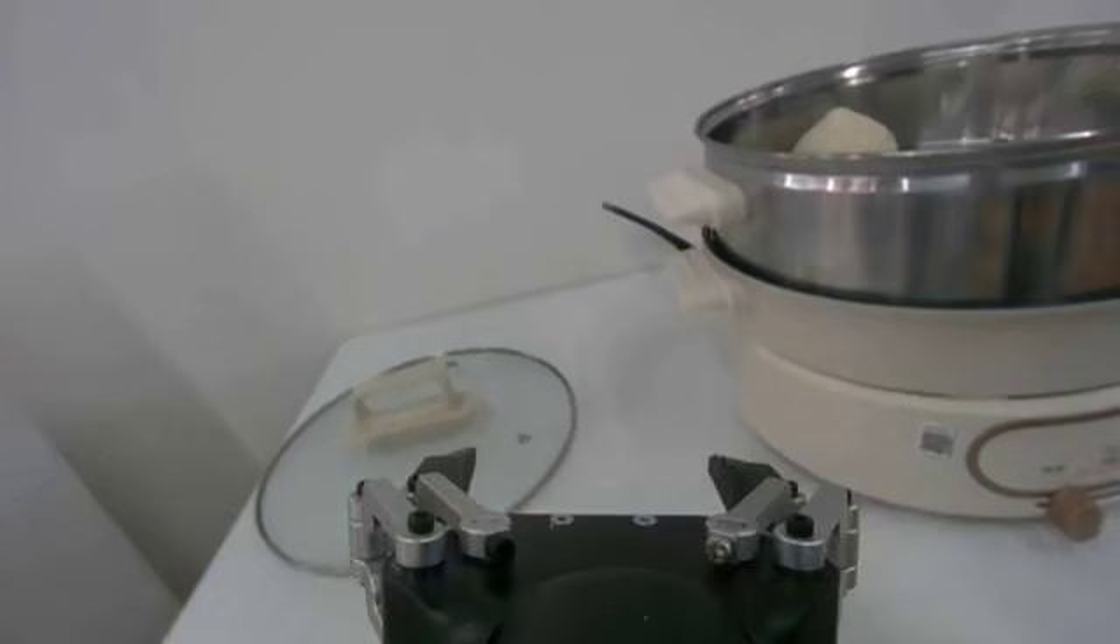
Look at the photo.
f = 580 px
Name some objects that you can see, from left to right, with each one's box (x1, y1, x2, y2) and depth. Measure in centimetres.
glass pot lid: [256, 348, 576, 576], 50.5 cm
stainless steel steamer pot: [696, 24, 1120, 308], 23.5 cm

